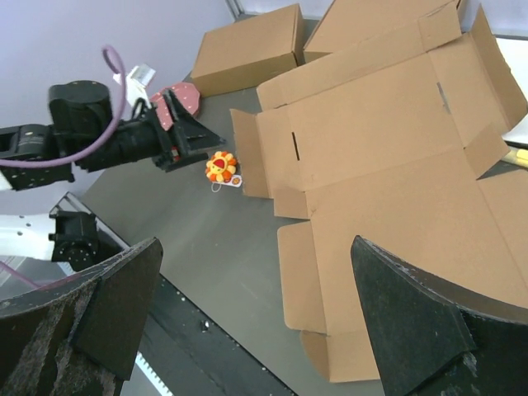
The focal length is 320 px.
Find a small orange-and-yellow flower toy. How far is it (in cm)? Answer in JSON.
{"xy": [220, 168], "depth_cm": 65.4}
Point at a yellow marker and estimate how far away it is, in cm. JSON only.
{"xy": [517, 156], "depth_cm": 45.5}
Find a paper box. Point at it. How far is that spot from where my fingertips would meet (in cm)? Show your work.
Where the fingertips would meet: pixel (255, 244), depth ≈ 14.9 cm
Paper box: pixel (242, 54), depth ≈ 74.7 cm
Forward = object depth − fingertip depth = 74.7 − 14.9 = 59.8 cm
Right of the fingertips ≈ -4.5 cm
Down from the fingertips ≈ -36.1 cm
Distance = √(forward² + right² + down²) = √(59.8² + (-4.5)² + (-36.1)²) = 70.0 cm
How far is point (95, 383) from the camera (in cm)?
9.1
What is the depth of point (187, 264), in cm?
59.3
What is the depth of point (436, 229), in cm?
46.2
